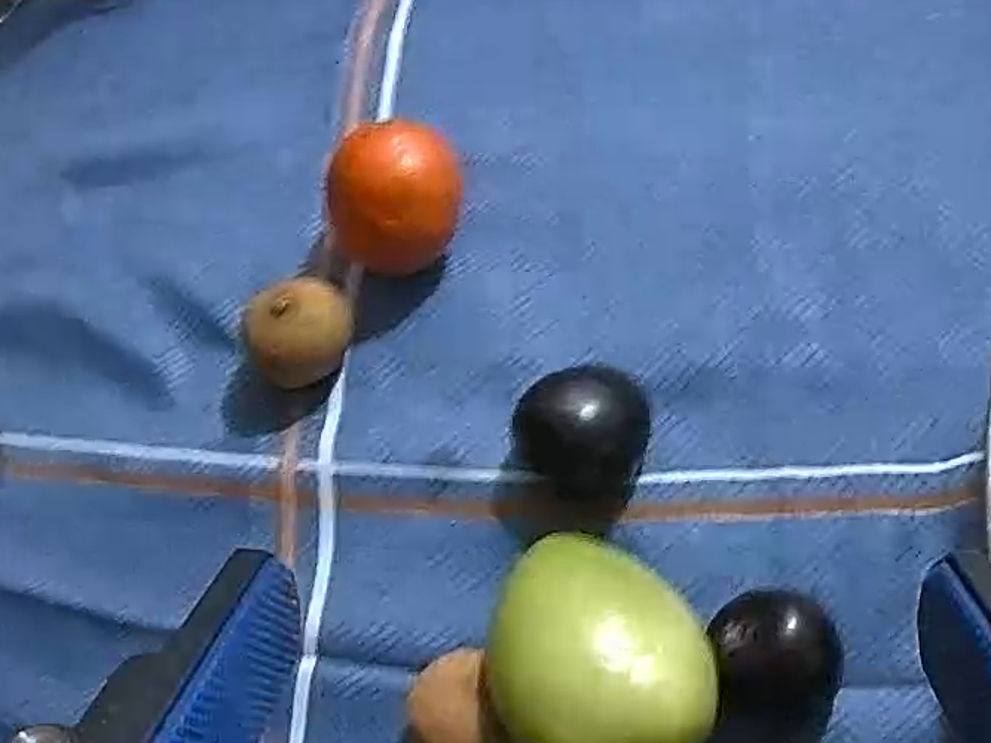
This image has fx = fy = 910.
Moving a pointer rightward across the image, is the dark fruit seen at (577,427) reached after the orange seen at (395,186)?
yes
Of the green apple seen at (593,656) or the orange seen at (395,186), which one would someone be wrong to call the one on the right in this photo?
the orange
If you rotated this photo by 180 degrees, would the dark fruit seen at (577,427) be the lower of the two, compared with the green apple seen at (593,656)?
yes
